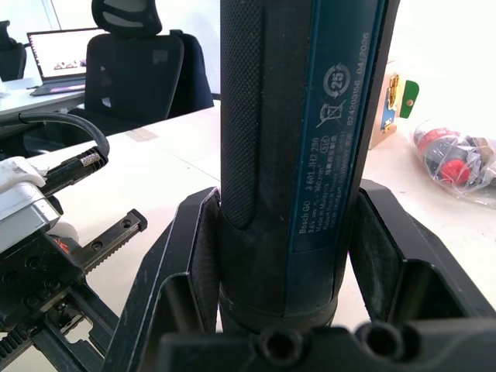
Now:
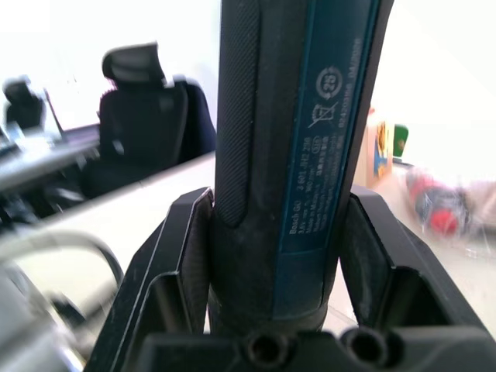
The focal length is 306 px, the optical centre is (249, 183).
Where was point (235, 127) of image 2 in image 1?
on the gripper
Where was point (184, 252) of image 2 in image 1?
on the gripper
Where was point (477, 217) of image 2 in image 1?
[490, 169]
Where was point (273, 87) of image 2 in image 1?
on the gripper
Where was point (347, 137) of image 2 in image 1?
on the gripper
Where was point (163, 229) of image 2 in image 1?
on the gripper
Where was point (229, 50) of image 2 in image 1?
on the gripper
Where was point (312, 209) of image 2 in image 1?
on the gripper
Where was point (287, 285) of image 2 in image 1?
on the gripper
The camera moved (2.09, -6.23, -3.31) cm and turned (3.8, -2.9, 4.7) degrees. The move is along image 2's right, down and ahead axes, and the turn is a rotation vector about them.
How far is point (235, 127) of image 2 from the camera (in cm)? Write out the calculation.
Same point in image 1: it moves with the camera, so can't triangulate
Depth ≈ 6.5 cm
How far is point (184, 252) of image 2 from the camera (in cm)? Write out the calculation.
Same point in image 1: it moves with the camera, so can't triangulate
Depth ≈ 6.3 cm
